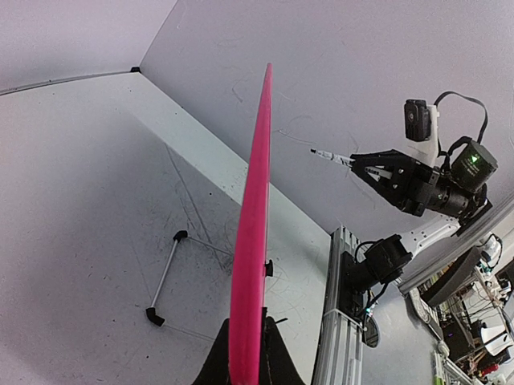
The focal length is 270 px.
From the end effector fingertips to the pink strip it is 4.4 cm.
